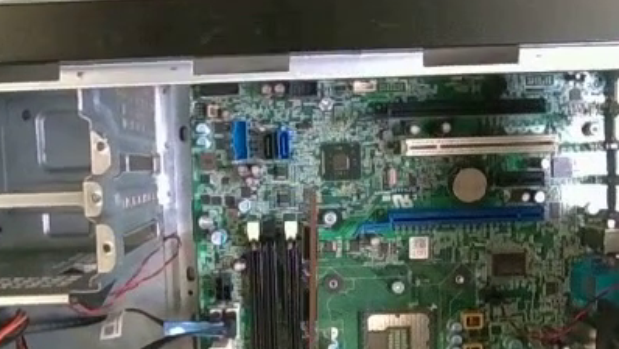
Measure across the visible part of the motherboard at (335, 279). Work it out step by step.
Real span ~ 22.1 cm
Endpoints: (201, 282), (569, 275)
Span in pixels = sqrt((569 - 201)**2 + (282 - 275)**2) = 368 px
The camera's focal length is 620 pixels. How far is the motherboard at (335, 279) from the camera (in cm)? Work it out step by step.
Depth = focal length * real span / span in pixels = 620 * 22.1 / 368 = 37.2 cm
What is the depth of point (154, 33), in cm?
19.8
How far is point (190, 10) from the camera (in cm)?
19.7
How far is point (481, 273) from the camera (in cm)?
36.7
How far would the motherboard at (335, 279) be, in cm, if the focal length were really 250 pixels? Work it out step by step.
Depth = focal length * real span / span in pixels = 250 * 22.1 / 368 = 15.0 cm
